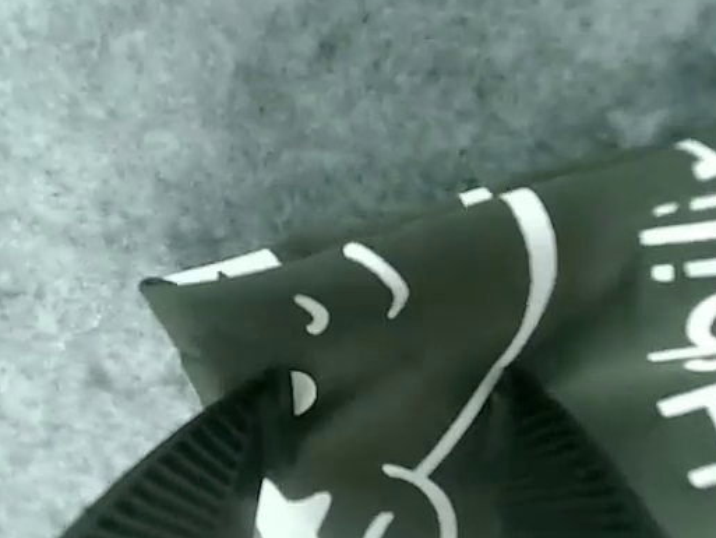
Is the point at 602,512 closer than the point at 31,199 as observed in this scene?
Yes

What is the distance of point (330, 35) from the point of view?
0.364 ft

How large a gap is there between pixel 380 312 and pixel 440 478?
0.116 ft

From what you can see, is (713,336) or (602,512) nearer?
(602,512)

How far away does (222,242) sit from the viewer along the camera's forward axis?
120 millimetres

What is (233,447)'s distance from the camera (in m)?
0.102

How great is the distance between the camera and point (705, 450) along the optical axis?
11.7cm

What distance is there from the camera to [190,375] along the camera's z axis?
0.121 meters

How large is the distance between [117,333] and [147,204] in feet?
0.089

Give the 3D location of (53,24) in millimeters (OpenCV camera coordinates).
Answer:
(-52, -42, 108)

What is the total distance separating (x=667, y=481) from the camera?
0.118m

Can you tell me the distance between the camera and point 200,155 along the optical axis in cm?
11.5

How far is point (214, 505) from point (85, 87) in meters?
0.075

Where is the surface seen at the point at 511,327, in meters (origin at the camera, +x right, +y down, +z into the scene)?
(0.028, 0.011, 0.115)

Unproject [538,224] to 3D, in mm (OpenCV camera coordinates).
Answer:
(31, -8, 110)

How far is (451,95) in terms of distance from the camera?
11.5 cm

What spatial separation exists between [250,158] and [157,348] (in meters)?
0.043

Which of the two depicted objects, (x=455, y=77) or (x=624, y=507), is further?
(x=455, y=77)

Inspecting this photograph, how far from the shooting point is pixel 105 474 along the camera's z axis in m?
0.133

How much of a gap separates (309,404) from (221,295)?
0.027 meters
